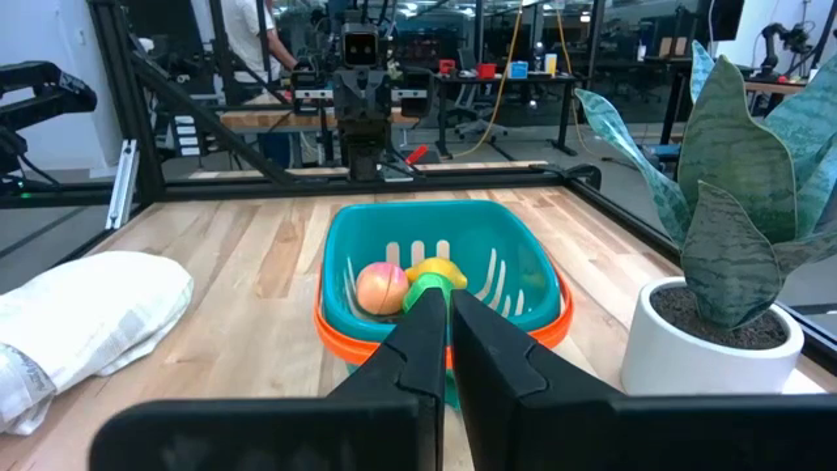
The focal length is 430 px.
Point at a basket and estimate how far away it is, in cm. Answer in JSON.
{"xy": [466, 230], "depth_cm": 53.5}
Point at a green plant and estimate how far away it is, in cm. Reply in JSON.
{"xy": [739, 213], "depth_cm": 27.8}
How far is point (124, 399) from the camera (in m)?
0.399
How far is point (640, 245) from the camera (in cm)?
68.7
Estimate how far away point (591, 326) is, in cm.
49.7
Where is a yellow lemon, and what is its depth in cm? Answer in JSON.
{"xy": [434, 266], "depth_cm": 50.5}
